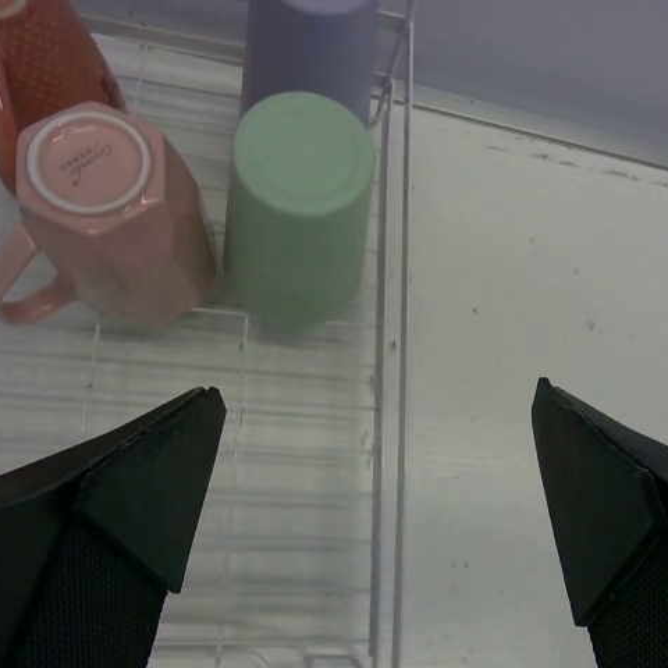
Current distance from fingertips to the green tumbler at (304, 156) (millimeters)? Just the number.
131

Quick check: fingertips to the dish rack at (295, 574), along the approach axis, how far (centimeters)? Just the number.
3.8

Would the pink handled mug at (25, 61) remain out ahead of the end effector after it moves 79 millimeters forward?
Yes.

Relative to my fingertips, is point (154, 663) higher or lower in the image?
Lower.

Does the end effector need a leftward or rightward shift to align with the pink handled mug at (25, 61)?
left

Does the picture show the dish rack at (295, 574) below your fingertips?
Yes.

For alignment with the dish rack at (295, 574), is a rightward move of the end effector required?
No.

